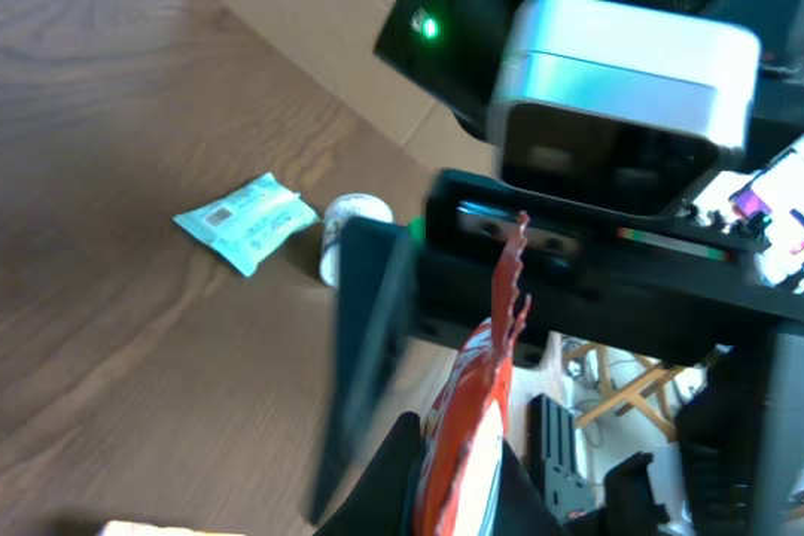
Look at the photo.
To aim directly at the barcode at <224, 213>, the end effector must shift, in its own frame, down.
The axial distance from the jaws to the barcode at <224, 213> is 37.3 cm.
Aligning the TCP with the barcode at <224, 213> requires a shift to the left.
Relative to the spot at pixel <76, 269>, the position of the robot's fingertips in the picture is lower.
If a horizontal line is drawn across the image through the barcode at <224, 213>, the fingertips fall below it.
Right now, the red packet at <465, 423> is 2.6 cm from the gripper tips.
